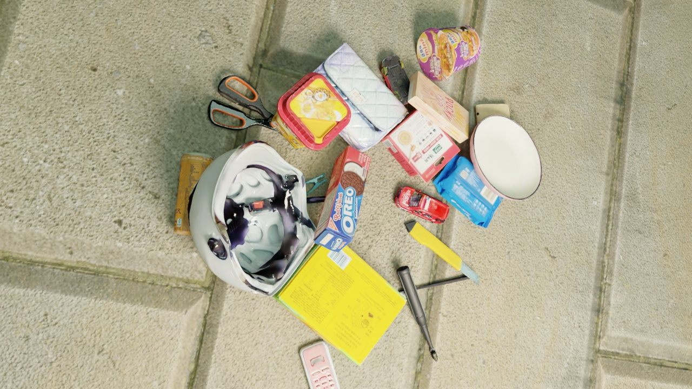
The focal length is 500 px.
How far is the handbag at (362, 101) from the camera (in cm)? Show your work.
Edge pixels: (319, 64), (385, 135)
Physical span ≈ 19.3 cm
Apparent span = sqrt((385 - 319)^2 + (135 - 64)^2) = 97 px
Depth = focal length * physical span / apparent span = 500 * 19.3 / 97 = 99.5 cm
